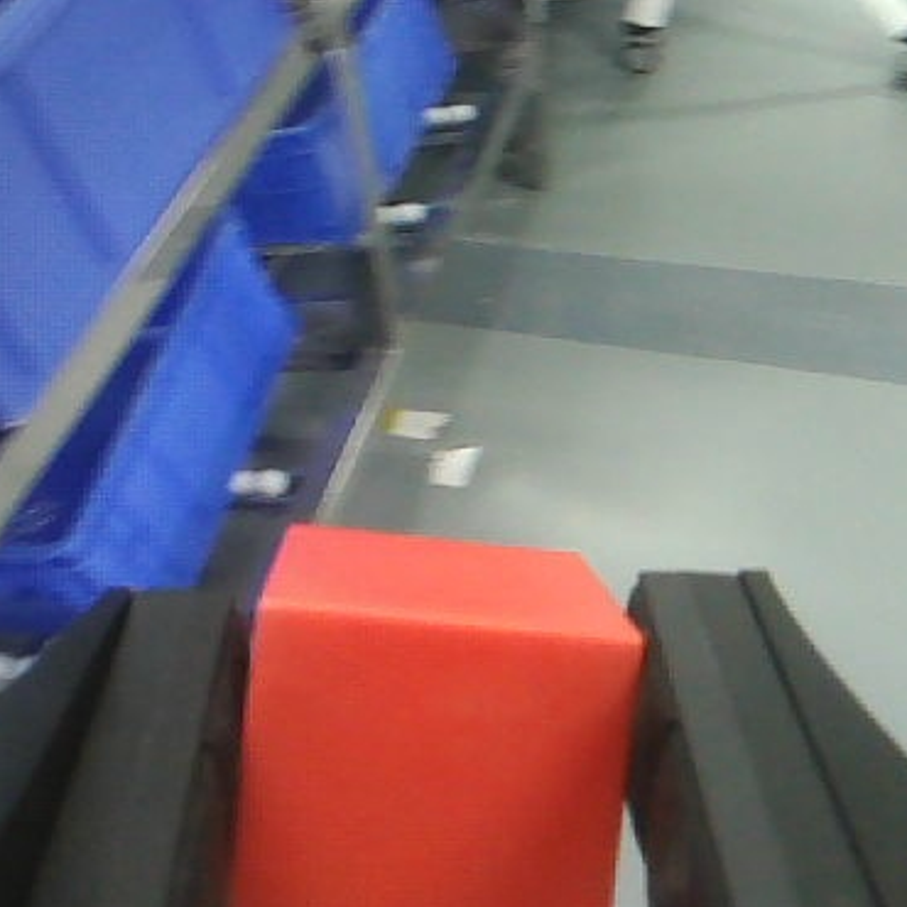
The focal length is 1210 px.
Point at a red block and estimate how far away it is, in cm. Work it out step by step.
Location: (444, 685)
Edge pixels: (242, 749), (620, 789)
Apparent size = sqrt((620 - 242)**2 + (789 - 749)**2) = 380 px
Physical size ~ 3.4 cm
Distance from the camera = focal length * physical size / apparent size = 1210 * 3.4 / 380 = 10.8 cm
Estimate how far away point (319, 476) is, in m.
1.15
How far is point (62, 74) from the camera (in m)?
0.68
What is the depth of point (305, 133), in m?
1.24
